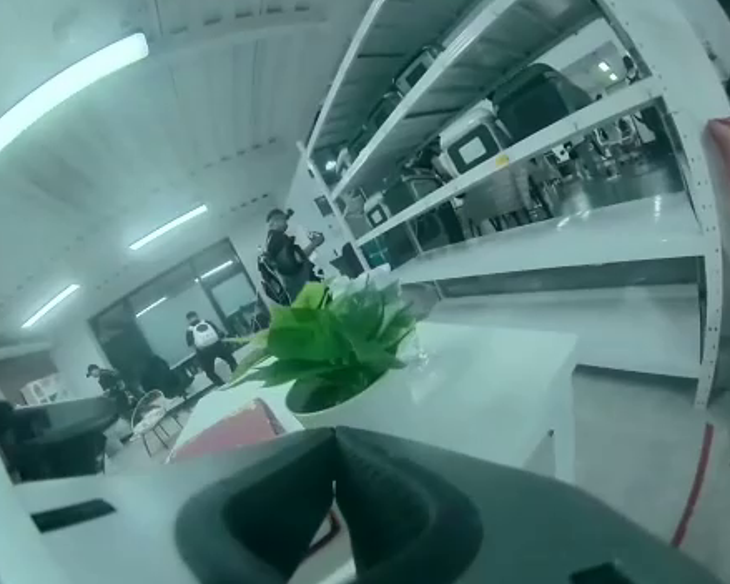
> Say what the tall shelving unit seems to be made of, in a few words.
Painted metal, by the look of it
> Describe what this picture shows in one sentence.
A wide-angle view from a gripper shows a potted green plant on a white surface, with tall shelving holding bins to the right and several people in the room behind.
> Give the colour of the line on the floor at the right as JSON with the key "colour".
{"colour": "red"}
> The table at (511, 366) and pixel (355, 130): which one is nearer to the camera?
The table at (511, 366)
